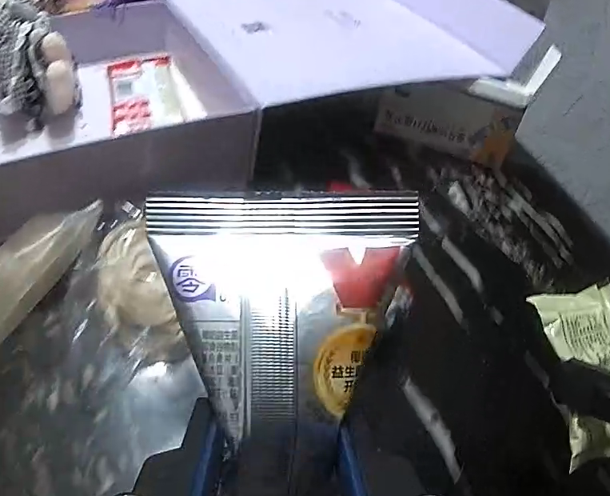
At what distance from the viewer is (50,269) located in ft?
0.702

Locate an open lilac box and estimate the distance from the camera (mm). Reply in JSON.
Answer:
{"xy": [84, 162], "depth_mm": 251}

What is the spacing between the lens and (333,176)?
35.2 cm

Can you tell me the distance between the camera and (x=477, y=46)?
39.1 cm

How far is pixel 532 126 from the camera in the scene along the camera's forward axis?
25.51 inches

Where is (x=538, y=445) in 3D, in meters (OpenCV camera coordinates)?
(0.130, 0.104, 0.231)

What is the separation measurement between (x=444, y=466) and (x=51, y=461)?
0.608ft

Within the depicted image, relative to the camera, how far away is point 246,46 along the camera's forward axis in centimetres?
34.1

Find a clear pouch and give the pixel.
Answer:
(19,274)

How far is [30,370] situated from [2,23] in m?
0.265

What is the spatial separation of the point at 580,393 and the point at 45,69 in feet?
1.242

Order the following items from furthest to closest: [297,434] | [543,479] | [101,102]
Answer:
[101,102], [543,479], [297,434]

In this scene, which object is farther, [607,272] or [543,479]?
[607,272]

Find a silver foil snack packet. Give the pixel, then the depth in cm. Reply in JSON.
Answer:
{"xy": [283, 306], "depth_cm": 10.5}

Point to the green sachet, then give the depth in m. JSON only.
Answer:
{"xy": [587, 338], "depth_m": 0.184}

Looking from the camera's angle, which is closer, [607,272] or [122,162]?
[122,162]

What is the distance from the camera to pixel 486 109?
369 millimetres

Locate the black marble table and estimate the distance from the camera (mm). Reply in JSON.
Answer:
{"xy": [84, 433], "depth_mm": 195}

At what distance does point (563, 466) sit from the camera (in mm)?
224

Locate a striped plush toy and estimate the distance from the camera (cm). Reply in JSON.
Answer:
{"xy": [22, 65], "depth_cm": 29.6}

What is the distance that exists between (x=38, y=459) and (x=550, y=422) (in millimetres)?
267

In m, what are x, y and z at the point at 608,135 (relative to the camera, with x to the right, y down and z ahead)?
(0.416, -0.160, 0.567)

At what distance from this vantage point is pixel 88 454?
0.619 feet
